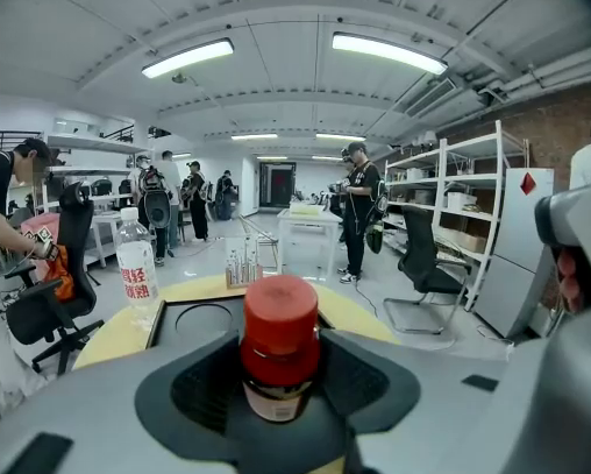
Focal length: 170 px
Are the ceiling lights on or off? On
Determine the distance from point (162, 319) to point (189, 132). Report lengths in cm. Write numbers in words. five hundred sixty centimetres
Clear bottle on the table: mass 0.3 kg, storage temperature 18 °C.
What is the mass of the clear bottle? 0.3 kg
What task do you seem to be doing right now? Gripping a red-capped container above or near a round table.
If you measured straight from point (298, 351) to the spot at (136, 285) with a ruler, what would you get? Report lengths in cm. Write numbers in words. thirty-two centimetres
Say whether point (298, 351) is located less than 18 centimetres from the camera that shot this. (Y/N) Y
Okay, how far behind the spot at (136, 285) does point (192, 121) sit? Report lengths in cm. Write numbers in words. three hundred twenty-four centimetres
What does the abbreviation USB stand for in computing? Universal Serial Bus
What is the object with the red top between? The two dark gripper jaws
